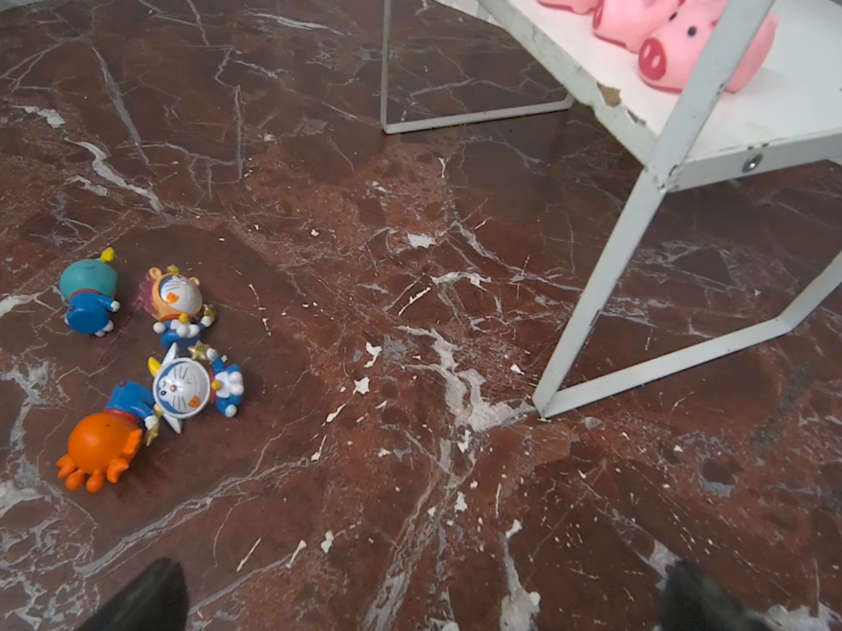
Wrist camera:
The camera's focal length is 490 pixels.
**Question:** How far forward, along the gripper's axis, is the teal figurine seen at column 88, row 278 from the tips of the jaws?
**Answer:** about 202 millimetres

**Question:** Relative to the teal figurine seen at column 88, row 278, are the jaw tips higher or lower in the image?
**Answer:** lower

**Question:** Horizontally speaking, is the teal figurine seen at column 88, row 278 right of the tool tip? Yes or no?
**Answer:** no

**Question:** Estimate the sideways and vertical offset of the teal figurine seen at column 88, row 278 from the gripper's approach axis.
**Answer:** left: 188 millimetres / down: 30 millimetres

